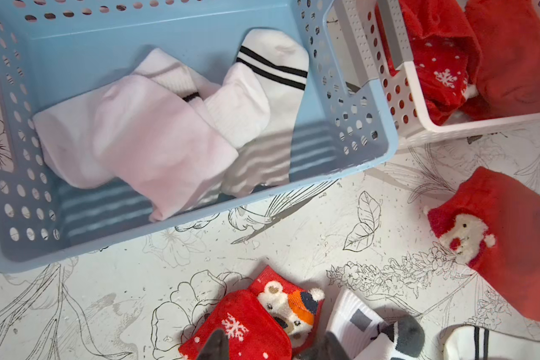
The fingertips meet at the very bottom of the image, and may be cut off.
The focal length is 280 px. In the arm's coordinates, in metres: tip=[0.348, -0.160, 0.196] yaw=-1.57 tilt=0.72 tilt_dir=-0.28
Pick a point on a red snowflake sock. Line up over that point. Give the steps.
Red snowflake sock: pixel (259, 340)
Going straight down, the gripper lands at: (229, 286)
Error right in the picture ≈ 0.025 m
Error up in the picture ≈ -0.039 m
Picture right, in the arm's axes = (cos(yaw), sin(yaw)) = (cos(-1.57), sin(-1.57)) = (0.001, -1.000)
Picture up, in the arm's axes = (-sin(yaw), cos(yaw)) = (1.000, 0.001)
Move = error right × picture right + error up × picture up = 0.025 × (0.001, -1.000) + (-0.039) × (1.000, 0.001) = (-0.039, -0.025) m
Target = tip + move = (0.348, -0.160) + (-0.039, -0.025) = (0.309, -0.185) m
Length of the move = √((-0.039)² + (-0.025)²) = 0.046 m
Lined up before the move (within 0.02 m)? 0.046 ≥ 0.02, so no
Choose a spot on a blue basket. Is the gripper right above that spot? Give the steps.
Blue basket: pixel (61, 10)
Going straight down, the gripper lands at: (229, 286)
Error right in the picture ≈ -0.155 m
Error up in the picture ≈ 0.224 m
Picture right, in the arm's axes = (cos(yaw), sin(yaw)) = (cos(-1.57), sin(-1.57)) = (0.001, -1.000)
Picture up, in the arm's axes = (-sin(yaw), cos(yaw)) = (1.000, 0.001)
Move = error right × picture right + error up × picture up = -0.155 × (0.001, -1.000) + 0.224 × (1.000, 0.001) = (0.224, 0.155) m
Target = tip + move = (0.348, -0.160) + (0.224, 0.155) = (0.572, -0.005) m
Length of the move = √(0.224² + 0.155²) = 0.272 m
Lined up (within 0.02 m)? 0.272 ≥ 0.02, so no
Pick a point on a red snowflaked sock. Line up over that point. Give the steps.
Red snowflaked sock: pixel (507, 232)
Going straight down, the gripper lands at: (229, 286)
Error right in the picture ≈ 0.229 m
Error up in the picture ≈ 0.045 m
Picture right, in the arm's axes = (cos(yaw), sin(yaw)) = (cos(-1.57), sin(-1.57)) = (0.001, -1.000)
Picture up, in the arm's axes = (-sin(yaw), cos(yaw)) = (1.000, 0.001)
Move = error right × picture right + error up × picture up = 0.229 × (0.001, -1.000) + 0.045 × (1.000, 0.001) = (0.045, -0.229) m
Target = tip + move = (0.348, -0.160) + (0.045, -0.229) = (0.393, -0.389) m
Length of the move = √(0.045² + (-0.229)²) = 0.233 m
Lined up before the move (within 0.02 m)? 0.233 ≥ 0.02, so no
